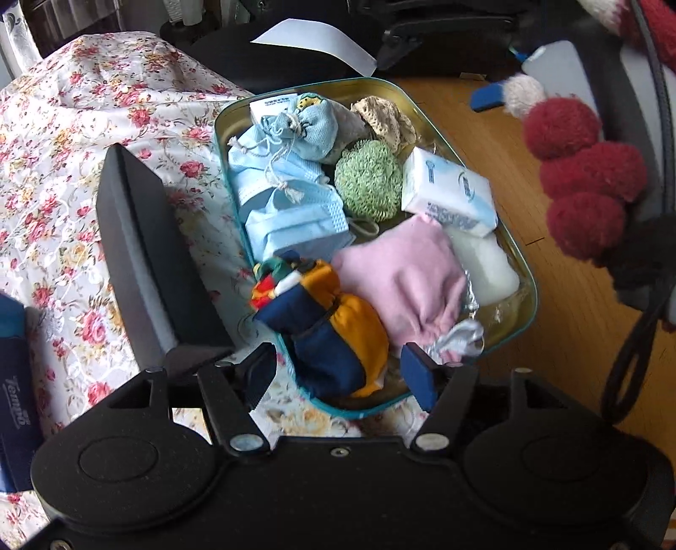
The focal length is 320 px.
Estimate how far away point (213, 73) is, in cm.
40.1
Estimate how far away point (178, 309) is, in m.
0.142
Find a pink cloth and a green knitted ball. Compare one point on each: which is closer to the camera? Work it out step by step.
Pink cloth: at (409, 273), depth ≈ 18.7 cm
Green knitted ball: at (369, 180), depth ≈ 21.5 cm
Comparison: 18.7 < 21.5
Closer: pink cloth
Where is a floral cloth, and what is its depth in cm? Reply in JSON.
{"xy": [127, 88], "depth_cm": 27.5}
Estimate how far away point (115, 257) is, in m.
0.162
